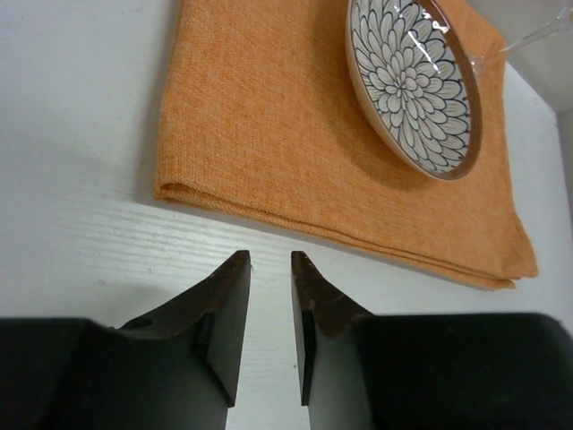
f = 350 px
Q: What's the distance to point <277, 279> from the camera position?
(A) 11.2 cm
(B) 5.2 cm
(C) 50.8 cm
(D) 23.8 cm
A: (D) 23.8 cm
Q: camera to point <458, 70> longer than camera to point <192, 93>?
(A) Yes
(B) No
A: (A) Yes
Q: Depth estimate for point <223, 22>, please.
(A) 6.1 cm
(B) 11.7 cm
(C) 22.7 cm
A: (C) 22.7 cm
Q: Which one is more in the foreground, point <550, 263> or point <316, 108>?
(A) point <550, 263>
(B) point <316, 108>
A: (B) point <316, 108>
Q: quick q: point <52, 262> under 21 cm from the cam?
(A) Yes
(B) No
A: (A) Yes
